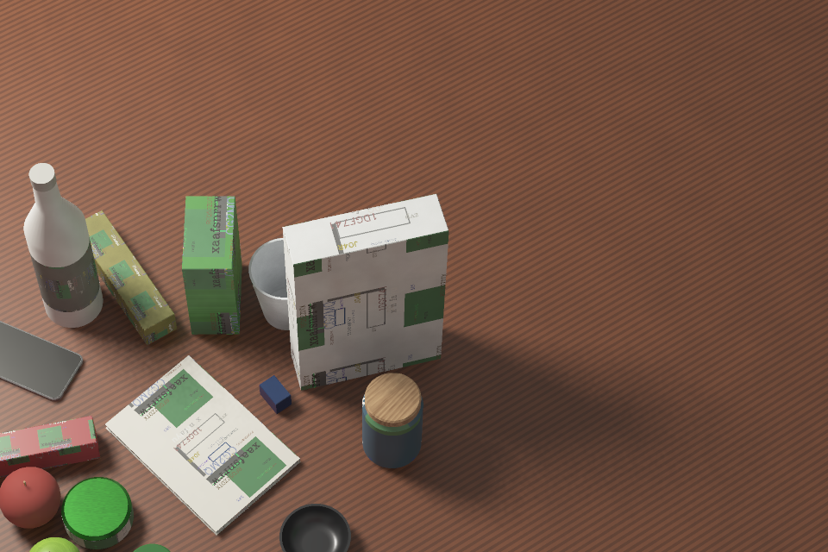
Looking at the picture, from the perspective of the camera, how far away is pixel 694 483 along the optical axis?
2.496 m

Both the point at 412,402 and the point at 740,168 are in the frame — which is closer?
the point at 412,402

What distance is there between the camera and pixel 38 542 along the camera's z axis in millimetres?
2381

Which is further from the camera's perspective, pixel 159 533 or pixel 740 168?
pixel 740 168

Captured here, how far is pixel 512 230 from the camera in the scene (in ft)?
8.808

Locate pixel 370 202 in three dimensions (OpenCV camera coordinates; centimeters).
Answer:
(-5.9, -10.0, 270.4)

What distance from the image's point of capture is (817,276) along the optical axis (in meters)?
2.657

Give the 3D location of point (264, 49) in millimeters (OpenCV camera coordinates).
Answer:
(-213, -322, 2835)

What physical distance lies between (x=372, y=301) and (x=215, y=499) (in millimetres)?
317

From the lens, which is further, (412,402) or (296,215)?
(296,215)

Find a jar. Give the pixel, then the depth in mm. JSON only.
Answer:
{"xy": [392, 420], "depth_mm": 2391}

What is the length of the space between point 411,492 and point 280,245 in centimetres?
35.9

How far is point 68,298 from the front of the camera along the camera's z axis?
99.66 inches

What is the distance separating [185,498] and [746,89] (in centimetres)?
99.0

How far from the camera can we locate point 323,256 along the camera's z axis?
229.5cm

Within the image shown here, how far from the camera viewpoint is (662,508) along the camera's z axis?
2477 millimetres

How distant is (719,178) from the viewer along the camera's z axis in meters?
2.736

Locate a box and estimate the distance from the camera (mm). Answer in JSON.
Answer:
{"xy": [366, 291], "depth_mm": 2383}

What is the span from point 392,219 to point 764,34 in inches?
31.86
